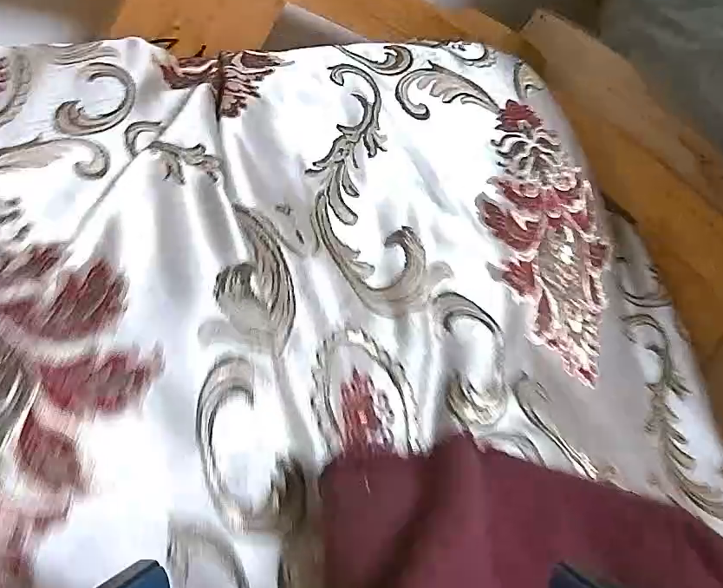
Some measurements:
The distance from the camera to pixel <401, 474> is 0.255m.
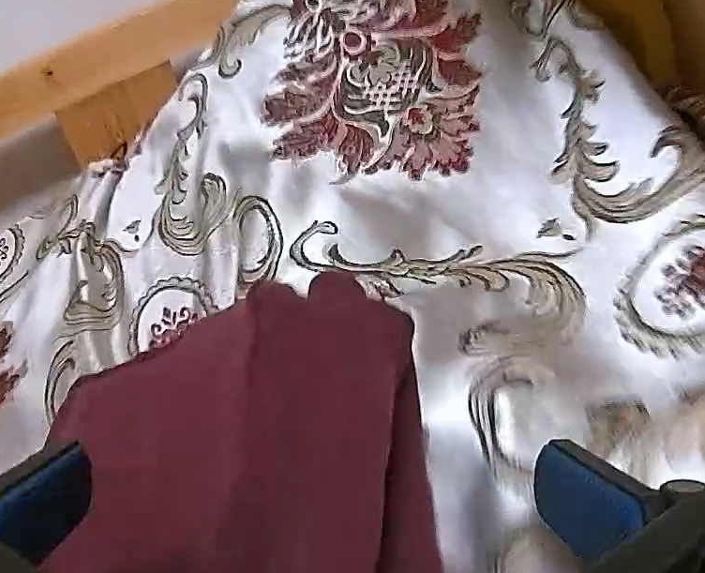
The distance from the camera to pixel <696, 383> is 0.170m.
